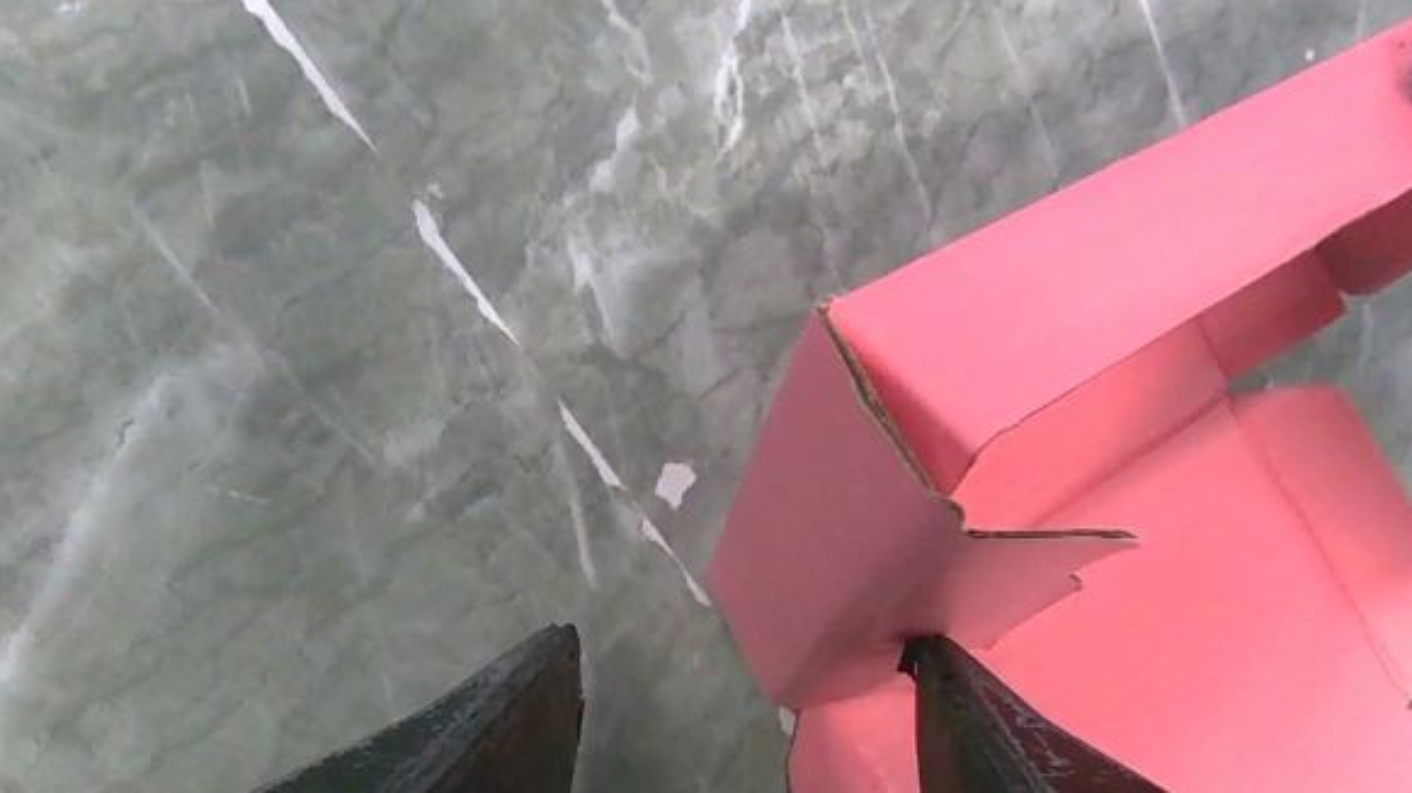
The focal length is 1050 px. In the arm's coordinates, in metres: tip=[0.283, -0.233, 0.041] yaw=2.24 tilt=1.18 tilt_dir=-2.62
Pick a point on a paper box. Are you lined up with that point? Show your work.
Paper box: at (1022, 491)
Going straight down, the gripper lands at: (692, 673)
Gap right in the image ~ 0.065 m
Gap up in the image ~ 0.039 m
Image right, in the arm's axes = (cos(yaw), sin(yaw)) = (cos(2.24), sin(2.24)) = (-0.620, 0.784)
Image up, in the arm's axes = (-sin(yaw), cos(yaw)) = (-0.784, -0.620)
Move = gap right * image right + gap up * image up = 0.065 * (-0.620, 0.784) + 0.039 * (-0.784, -0.620) = (-0.071, 0.027) m
Target = tip + move = (0.283, -0.233) + (-0.071, 0.027) = (0.212, -0.206) m
Distance to move = sqrt((-0.071)**2 + 0.027**2) = 0.076 m
Lined up (within 0.02 m)? 0.076 >= 0.02, so no
